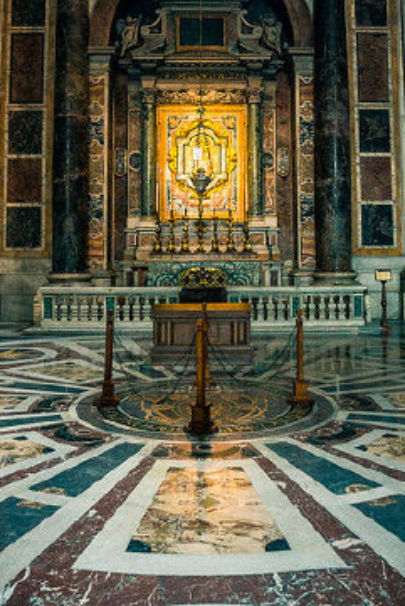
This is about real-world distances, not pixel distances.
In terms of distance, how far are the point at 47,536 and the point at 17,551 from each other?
15 cm

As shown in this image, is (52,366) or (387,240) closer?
(52,366)

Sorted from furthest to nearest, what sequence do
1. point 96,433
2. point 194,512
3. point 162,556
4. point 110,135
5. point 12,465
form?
point 110,135 → point 96,433 → point 12,465 → point 194,512 → point 162,556

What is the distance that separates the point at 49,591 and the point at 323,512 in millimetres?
1277

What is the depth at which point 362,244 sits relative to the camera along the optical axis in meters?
12.7

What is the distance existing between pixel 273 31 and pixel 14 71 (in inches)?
267

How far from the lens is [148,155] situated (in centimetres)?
1422

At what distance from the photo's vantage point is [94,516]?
2.47 metres

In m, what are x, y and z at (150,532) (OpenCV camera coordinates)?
(-0.23, 1.00, 2.30)

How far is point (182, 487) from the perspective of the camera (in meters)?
2.81

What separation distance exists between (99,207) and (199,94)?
14.0 ft

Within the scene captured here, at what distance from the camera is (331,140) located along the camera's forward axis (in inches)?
444

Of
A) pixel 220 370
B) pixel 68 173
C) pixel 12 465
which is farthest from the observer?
pixel 68 173

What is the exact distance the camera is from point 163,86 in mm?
14371

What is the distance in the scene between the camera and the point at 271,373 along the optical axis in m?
5.89

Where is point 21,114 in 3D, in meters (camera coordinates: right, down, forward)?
(-4.32, -4.47, 12.73)

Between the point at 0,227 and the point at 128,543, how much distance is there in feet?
38.6

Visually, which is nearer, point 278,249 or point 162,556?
point 162,556

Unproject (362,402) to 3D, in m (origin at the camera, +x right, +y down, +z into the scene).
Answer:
(1.39, 0.86, 4.62)

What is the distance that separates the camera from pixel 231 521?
2.42 metres

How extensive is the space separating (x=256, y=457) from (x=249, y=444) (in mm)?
257

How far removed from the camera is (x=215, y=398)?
4717mm
